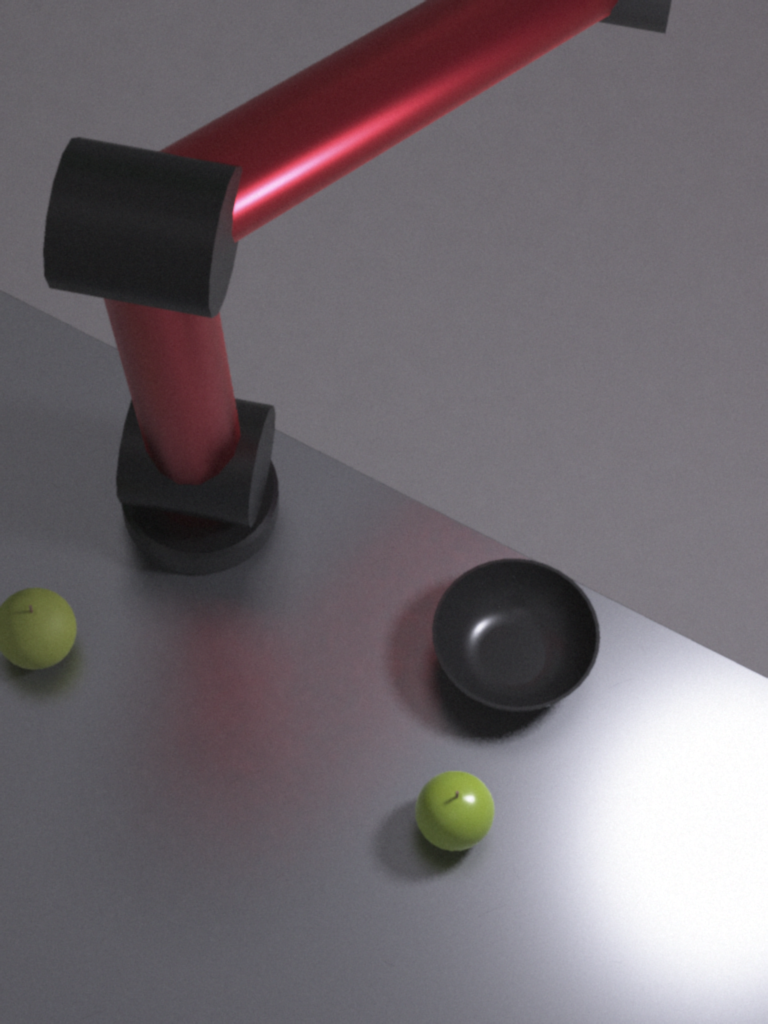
The width across the bowl works out to 0.13 metres.
The z-distance from the camera to the bowl is 2.10 metres.
